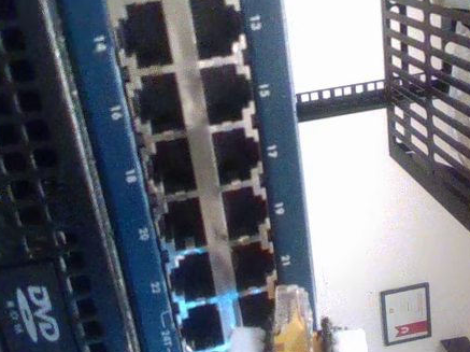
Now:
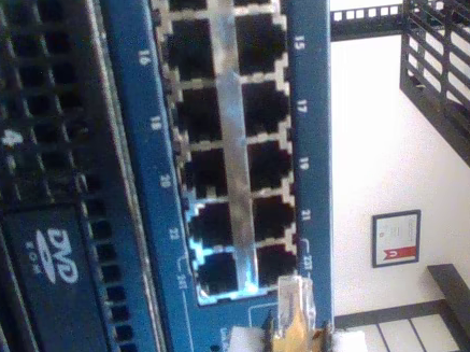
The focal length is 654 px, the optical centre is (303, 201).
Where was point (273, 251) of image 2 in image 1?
[257, 301]
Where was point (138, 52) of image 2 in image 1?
[110, 108]
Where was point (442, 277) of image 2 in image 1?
[456, 350]
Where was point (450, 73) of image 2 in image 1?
[435, 136]
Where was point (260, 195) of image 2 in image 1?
[239, 242]
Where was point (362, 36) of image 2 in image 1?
[351, 111]
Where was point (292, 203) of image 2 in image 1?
[270, 250]
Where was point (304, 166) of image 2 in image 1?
[280, 211]
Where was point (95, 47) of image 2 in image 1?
[66, 104]
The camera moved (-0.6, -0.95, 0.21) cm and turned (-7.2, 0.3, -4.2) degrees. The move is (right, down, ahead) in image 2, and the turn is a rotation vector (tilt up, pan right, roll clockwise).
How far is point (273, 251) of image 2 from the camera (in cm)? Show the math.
In image 1: (257, 301)
Lens distortion: small
Corrected for the turn = (257, 301) rotated by (7.2, -0.3, 4.2) degrees = (250, 214)
Parallax in y = 214 − 251 = -37 px
Pixels from centre = 214 − 201 = 13 px
Depth = (focal length × move down − pixels from centre × move ahead) ÷ parallax = (654 × (-0.95) − 13 × 0.21) ÷ (-37) = (-621.3 − 2.73) ÷ (-37) = -624.03 ÷ (-37) = 16.9 cm
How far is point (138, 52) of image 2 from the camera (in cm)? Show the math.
In image 1: (110, 108)
Lens distortion: small
Corrected for the turn = (110, 108) rotated by (7.2, -0.3, 4.2) degrees = (111, 7)
Parallax in y = 7 − 52 = -45 px
Pixels from centre = 7 − 201 = -194 px
Depth = (focal length × move down − pixels from centre × move ahead) ÷ parallax = (654 × (-0.95) − (-194) × 0.21) ÷ (-45) = (-621.3 − (-40.74)) ÷ (-45) = -580.56 ÷ (-45) = 12.9 cm
